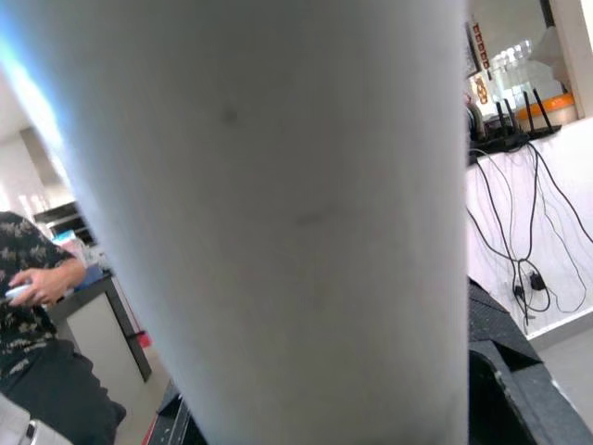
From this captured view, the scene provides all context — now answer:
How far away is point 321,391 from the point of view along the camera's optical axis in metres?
0.061

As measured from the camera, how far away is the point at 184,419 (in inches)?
2.71

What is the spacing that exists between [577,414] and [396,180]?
0.049 m

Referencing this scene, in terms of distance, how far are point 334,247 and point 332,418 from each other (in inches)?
1.27

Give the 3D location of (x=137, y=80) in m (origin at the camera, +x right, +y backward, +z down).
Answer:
(-0.019, -0.044, -0.016)

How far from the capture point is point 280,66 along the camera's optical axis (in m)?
0.044

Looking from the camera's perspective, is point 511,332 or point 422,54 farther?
point 511,332

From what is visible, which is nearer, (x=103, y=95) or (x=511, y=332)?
(x=103, y=95)

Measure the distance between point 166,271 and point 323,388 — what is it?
1.25 inches

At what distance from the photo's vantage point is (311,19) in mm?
43

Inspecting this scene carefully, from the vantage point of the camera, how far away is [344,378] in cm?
6.1

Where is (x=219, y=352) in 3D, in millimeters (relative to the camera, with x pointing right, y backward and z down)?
(-12, -59, 22)

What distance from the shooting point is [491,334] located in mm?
70

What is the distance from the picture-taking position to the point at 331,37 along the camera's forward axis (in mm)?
44

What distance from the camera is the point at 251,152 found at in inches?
1.84

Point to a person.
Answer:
(33, 278)
